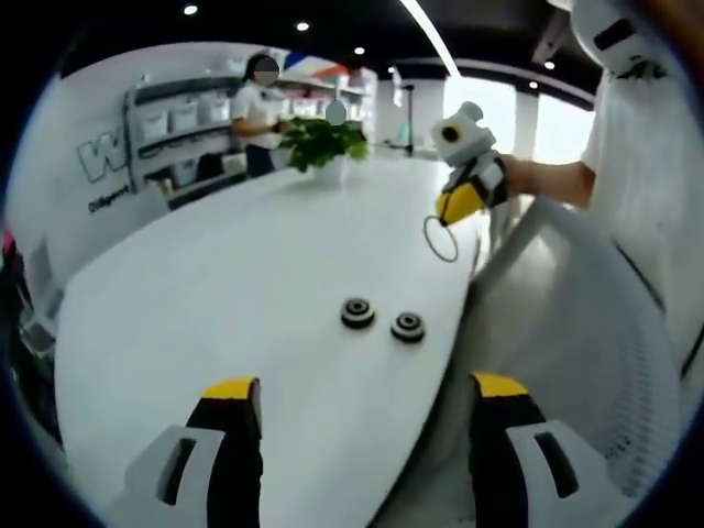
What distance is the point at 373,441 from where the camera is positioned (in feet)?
0.558

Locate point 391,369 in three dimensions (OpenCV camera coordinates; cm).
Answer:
(3.5, 10.8, 23.9)

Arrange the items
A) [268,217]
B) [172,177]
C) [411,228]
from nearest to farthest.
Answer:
[411,228], [268,217], [172,177]

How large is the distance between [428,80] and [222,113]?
457.6 centimetres

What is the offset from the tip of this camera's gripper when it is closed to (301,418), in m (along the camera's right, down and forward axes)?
(-0.059, 0.084, 0.073)

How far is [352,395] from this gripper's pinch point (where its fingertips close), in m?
0.118

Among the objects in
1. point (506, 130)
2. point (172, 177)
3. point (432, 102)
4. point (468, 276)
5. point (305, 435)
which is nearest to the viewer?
point (305, 435)

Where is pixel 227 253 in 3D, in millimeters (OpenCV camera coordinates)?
(-293, -38, 459)

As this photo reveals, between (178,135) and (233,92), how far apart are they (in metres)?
1.091

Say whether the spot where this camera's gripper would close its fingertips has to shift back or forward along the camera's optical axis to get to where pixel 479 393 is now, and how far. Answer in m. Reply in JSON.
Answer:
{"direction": "back", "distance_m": 0.029}

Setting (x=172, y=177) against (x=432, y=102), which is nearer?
(x=172, y=177)

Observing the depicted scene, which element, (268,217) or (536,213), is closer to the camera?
(536,213)

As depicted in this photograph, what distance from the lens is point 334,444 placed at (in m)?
0.167

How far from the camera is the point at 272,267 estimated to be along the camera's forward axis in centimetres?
40.7

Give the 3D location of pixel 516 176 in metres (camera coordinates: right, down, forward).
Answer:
(0.226, -0.135, 0.262)

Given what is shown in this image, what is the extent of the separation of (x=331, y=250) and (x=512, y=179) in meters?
0.347

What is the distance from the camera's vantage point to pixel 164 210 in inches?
35.19

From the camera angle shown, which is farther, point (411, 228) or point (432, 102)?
point (432, 102)

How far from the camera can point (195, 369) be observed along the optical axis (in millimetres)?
220

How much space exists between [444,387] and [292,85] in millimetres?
3349

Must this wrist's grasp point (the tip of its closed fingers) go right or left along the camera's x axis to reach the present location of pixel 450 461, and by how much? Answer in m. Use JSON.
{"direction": "right", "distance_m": 0.080}

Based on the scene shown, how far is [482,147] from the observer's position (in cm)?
22.9

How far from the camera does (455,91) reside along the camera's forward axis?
3675 millimetres

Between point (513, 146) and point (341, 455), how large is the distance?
18.300ft

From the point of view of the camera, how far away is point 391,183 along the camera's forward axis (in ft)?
3.111

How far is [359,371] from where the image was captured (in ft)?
0.780

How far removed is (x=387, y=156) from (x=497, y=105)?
402.2 cm
